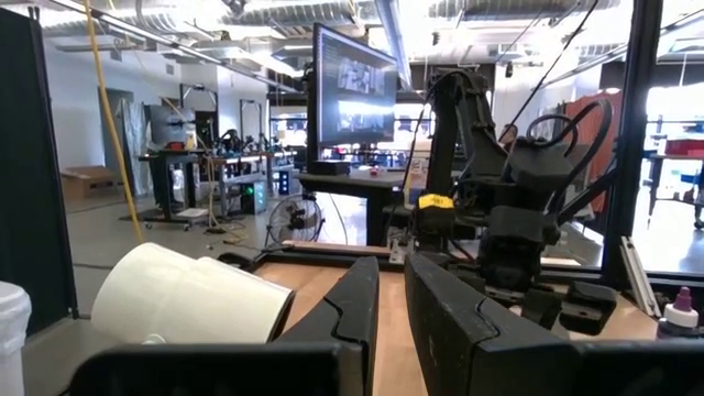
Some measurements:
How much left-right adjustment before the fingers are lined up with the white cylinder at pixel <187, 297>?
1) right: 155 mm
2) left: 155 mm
2
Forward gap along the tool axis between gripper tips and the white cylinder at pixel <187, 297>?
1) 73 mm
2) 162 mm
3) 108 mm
2
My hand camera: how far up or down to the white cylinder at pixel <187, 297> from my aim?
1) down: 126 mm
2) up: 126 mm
1
